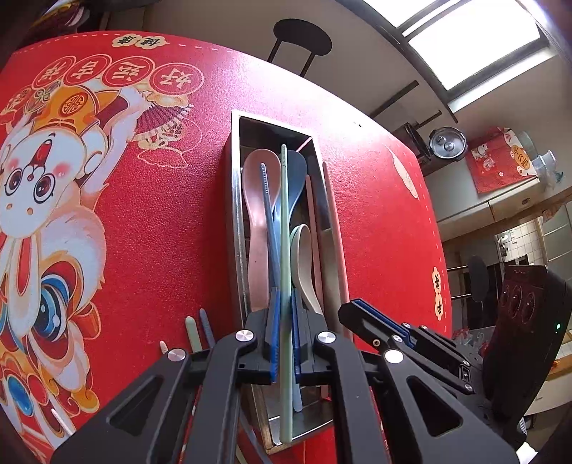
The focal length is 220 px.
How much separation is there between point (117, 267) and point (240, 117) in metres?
0.16

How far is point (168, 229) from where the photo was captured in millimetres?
157

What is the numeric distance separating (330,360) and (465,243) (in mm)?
2325

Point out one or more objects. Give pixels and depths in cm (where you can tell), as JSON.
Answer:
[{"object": "cream spoon", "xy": [304, 264], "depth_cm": 18.8}, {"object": "black stool", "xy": [302, 36]}, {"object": "blue spoon", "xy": [295, 178], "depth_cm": 21.3}, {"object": "long steel tray", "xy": [234, 214], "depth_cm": 14.6}, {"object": "pink spoon", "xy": [259, 200], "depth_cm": 18.7}, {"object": "green chopstick", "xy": [284, 214], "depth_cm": 16.1}]

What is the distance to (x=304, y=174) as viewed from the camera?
8.55 inches

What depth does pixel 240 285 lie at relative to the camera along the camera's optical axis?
0.440ft

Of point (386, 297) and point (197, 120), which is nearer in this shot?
point (197, 120)

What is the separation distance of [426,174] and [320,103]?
5.598 feet

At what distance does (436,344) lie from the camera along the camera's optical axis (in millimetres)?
119

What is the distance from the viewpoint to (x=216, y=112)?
0.21 m

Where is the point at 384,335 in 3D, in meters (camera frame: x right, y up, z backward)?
(0.065, -0.064, -0.122)

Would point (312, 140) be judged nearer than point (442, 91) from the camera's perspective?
Yes

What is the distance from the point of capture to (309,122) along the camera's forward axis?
29.5 cm

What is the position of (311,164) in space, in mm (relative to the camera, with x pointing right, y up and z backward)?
(28, 76, -217)

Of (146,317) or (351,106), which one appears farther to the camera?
(351,106)

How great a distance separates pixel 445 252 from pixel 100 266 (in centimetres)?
243.0

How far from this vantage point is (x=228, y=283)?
17.1cm

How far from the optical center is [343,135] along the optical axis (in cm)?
33.5
